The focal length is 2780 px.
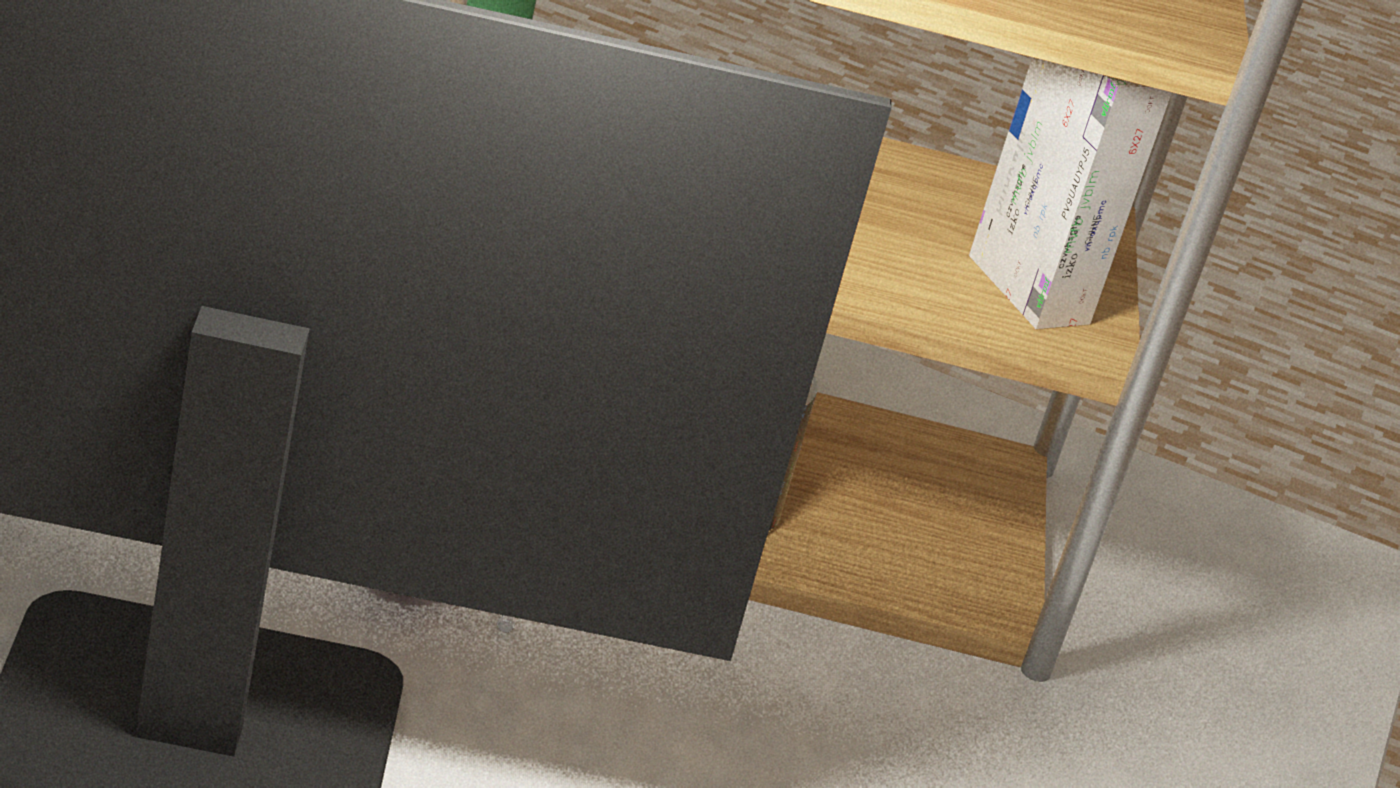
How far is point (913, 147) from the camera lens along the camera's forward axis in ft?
6.018

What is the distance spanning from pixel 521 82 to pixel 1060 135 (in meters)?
0.430

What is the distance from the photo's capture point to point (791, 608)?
5.786 ft

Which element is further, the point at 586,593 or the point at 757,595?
the point at 757,595

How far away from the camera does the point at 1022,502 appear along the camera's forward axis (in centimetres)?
189.1

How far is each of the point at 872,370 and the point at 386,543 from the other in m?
0.625

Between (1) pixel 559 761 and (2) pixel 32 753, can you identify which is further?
(1) pixel 559 761

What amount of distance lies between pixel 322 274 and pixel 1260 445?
2.022m

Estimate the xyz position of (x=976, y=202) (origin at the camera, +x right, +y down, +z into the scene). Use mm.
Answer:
(178, -123, 1790)

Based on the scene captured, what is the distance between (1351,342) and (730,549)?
2.163 meters

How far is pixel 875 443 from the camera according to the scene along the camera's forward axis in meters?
1.912

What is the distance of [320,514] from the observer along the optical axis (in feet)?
4.821

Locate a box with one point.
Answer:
(1065, 189)

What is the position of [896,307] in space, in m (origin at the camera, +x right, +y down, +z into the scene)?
(0.117, -0.052, 1.659)

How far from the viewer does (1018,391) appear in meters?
3.206

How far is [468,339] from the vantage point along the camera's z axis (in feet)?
4.609

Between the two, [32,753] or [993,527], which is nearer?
[32,753]

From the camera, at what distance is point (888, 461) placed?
1.897 m
